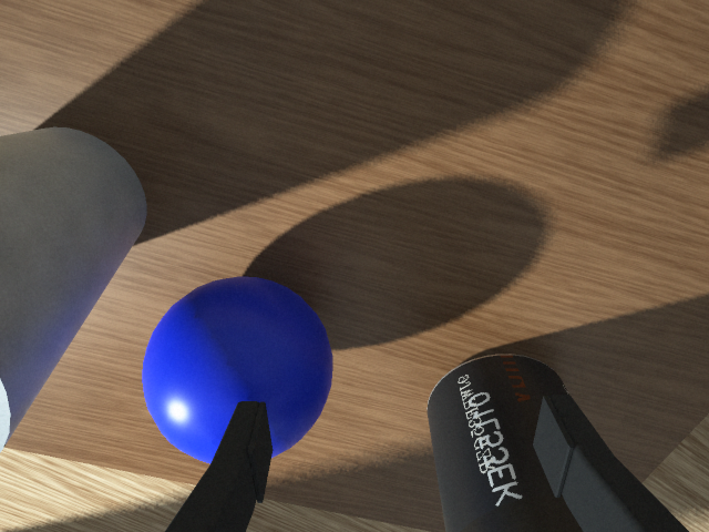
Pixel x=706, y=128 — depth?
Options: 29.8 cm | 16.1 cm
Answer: 16.1 cm
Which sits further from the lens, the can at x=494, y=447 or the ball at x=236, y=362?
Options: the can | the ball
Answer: the can
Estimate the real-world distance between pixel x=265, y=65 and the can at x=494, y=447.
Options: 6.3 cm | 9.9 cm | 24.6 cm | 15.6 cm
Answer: 15.6 cm
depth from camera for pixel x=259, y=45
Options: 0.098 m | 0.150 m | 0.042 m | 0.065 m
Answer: 0.150 m
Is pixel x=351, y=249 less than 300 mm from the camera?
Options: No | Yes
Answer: Yes
